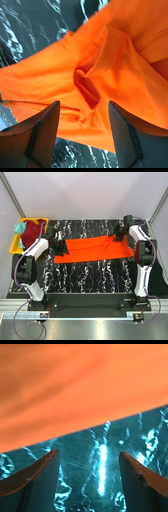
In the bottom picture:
| depth reading for the orange t-shirt at (81, 372) | 0.193 m |
| Euclidean point (128, 412)–the orange t-shirt at (81, 372) | 0.087 m |
| distant one of point (34, 480), point (128, 412) | point (128, 412) |
| point (34, 480)–point (148, 434) distance | 0.243 m |
| viewer distance to point (47, 498) | 0.109 m |
| point (147, 375) camera depth | 0.230 m |
| point (148, 434) camera range | 0.296 m |
| depth reading for point (81, 426) | 0.226 m |
